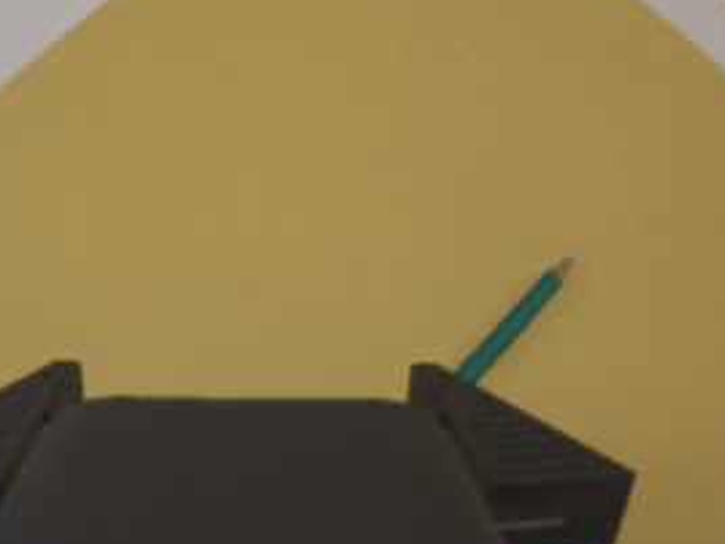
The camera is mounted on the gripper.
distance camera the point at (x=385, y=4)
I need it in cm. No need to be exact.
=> 28 cm
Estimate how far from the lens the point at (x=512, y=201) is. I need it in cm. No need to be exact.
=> 26 cm
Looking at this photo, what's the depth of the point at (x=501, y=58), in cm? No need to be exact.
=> 29 cm
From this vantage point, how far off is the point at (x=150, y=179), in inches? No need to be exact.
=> 9 in
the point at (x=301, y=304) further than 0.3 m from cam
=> no
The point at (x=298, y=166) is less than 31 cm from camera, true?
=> yes
